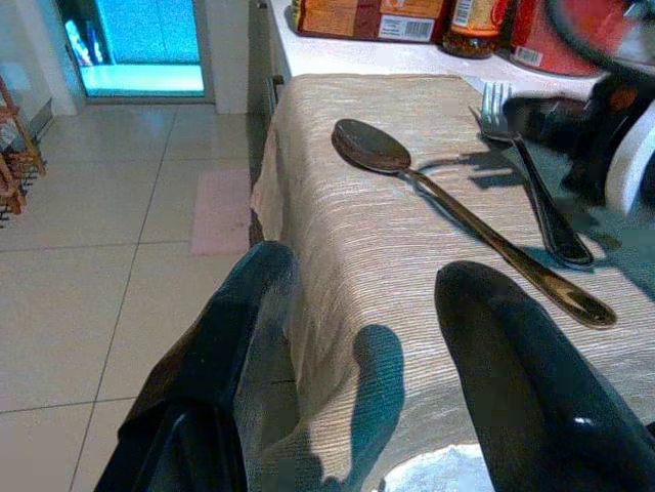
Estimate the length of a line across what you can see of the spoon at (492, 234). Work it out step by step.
True size ≈ 19.9 cm
Edge pixels: (334, 125), (616, 320)
Size in pixels = √((616 − 334)² + (320 − 125)²) = 343 px
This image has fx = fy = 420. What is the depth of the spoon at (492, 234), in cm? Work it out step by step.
Depth = focal length × true size / size in pixels = 420 × 19.9 / 343 = 24.4 cm
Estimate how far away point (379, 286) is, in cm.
18.5
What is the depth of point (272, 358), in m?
0.083
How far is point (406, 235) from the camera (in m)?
0.213
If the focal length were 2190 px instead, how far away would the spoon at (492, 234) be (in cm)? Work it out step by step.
Depth = focal length × true size / size in pixels = 2190 × 19.9 / 343 = 127.1 cm
